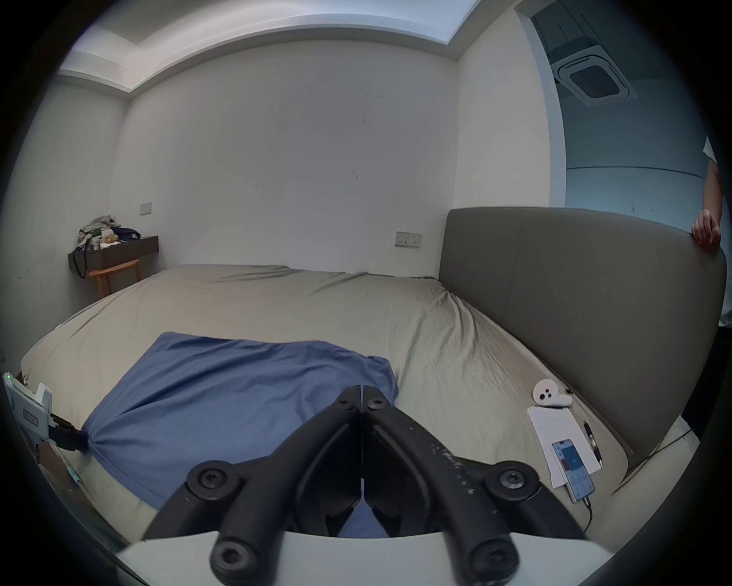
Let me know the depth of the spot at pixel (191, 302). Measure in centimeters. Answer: ~72.3 centimeters
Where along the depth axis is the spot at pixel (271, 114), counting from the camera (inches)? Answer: ~40.9 inches
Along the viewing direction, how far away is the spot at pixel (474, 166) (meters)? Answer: ~1.039 meters
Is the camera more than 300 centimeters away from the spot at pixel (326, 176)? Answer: no
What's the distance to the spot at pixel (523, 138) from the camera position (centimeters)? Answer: ~61.5 centimeters
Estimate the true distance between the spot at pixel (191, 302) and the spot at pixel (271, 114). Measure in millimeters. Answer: ~1295 millimeters
